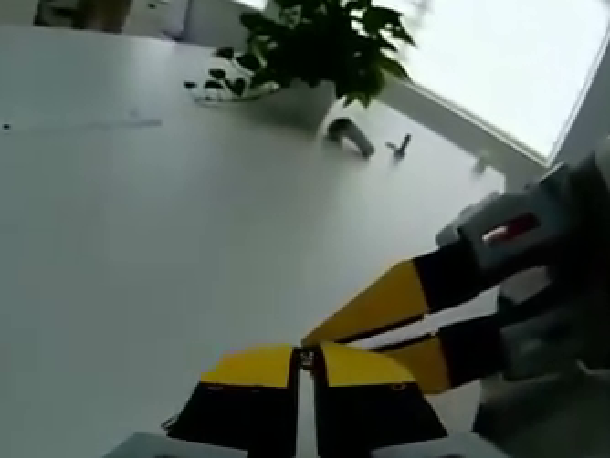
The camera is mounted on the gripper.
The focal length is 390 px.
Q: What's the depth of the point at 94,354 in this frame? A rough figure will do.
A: approximately 22 cm
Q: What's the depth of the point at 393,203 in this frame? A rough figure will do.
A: approximately 70 cm
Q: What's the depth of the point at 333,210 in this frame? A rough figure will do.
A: approximately 57 cm
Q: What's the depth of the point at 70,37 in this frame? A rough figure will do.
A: approximately 76 cm
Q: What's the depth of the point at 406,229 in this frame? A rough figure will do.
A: approximately 63 cm
